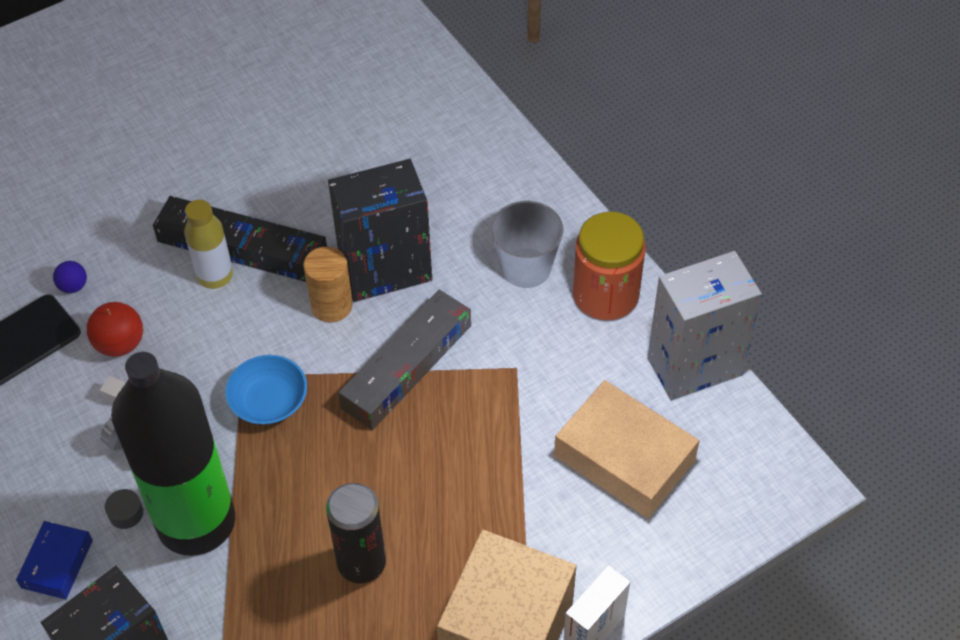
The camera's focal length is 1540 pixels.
Prompt: The cylinder at (x=328, y=284) or the can at (x=356, y=532), farther from camera?
Response: cylinder

Prompt: Using depth, how far is the can at (x=356, y=532) from the jar at (x=608, y=265)? Answer in metres. Just the number.
Response: 0.44

Prompt: Tell me the distance between the camera and the jar at (x=608, y=265). Answer in metres. Just the number.
Response: 1.75

Prompt: In terms of depth, which comes first from the camera: the surface at (x=142, y=37) or the box at (x=382, y=228)?
Response: box at (x=382, y=228)

